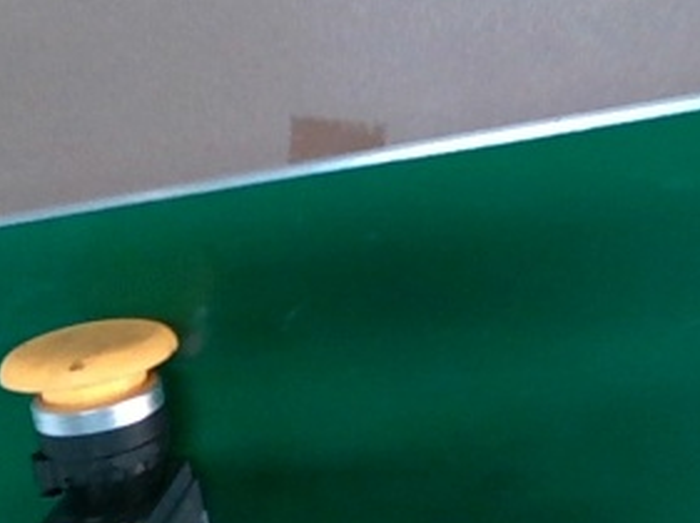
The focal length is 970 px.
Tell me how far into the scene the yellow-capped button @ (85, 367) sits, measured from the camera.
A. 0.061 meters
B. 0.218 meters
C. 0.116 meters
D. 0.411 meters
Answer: B
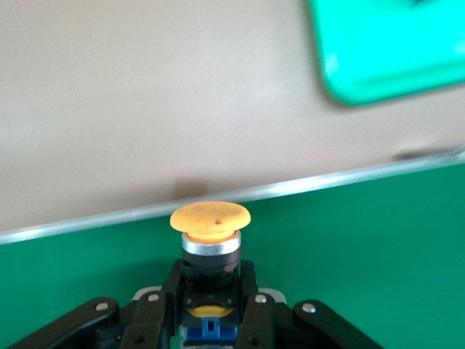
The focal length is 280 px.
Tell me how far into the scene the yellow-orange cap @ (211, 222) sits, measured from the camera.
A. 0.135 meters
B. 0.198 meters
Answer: A
